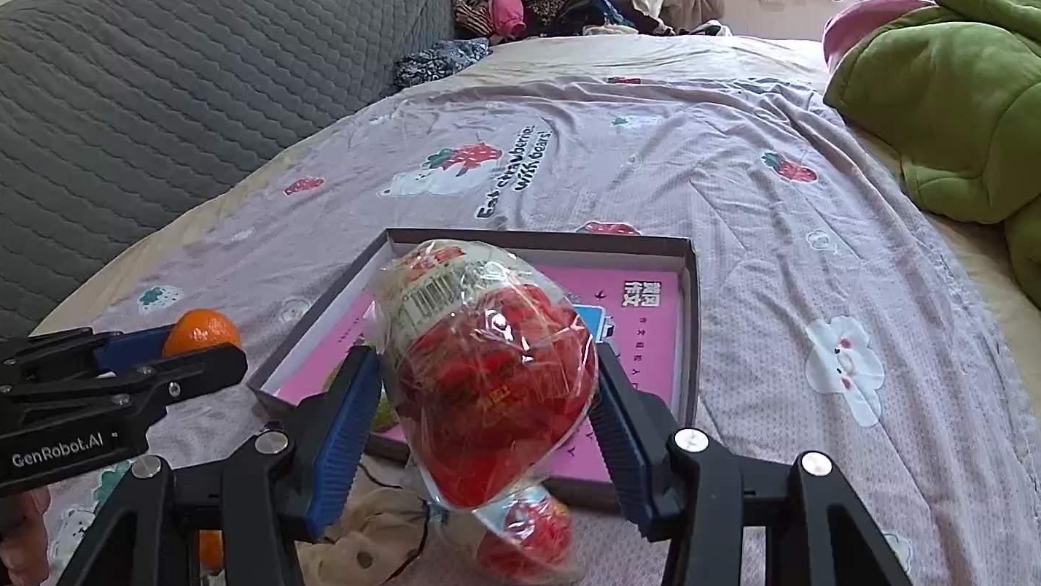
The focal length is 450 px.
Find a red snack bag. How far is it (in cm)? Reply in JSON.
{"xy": [488, 355], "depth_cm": 9.2}
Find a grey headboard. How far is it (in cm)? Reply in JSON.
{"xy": [120, 95], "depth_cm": 60.5}
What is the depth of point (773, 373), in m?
0.245
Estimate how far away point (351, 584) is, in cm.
15.5
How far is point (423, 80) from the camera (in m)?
1.294
